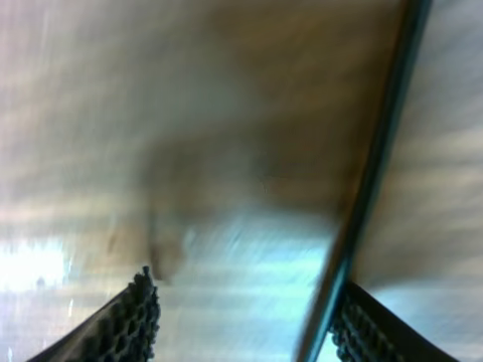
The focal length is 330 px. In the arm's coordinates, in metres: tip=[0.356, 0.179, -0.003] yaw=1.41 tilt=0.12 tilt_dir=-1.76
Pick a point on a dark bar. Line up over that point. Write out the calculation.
Dark bar: at (326, 313)
Going straight down, the gripper lands at: (254, 286)
Offset right in the picture ≈ 0.023 m
Offset up in the picture ≈ -0.008 m
Picture right, in the arm's axes = (cos(yaw), sin(yaw)) = (cos(1.41), sin(1.41)) = (0.160, 0.987)
Picture up, in the arm's axes = (-sin(yaw), cos(yaw)) = (-0.987, 0.160)
Move = offset right × picture right + offset up × picture up = 0.023 × (0.160, 0.987) + (-0.008) × (-0.987, 0.160) = (0.012, 0.021) m
Goal = tip + move = (0.356, 0.179) + (0.012, 0.021) = (0.368, 0.200) m
Length of the move = √(0.012² + 0.021²) = 0.024 m
Already lined up (within 0.02 m)? 0.024 ≥ 0.02, so no
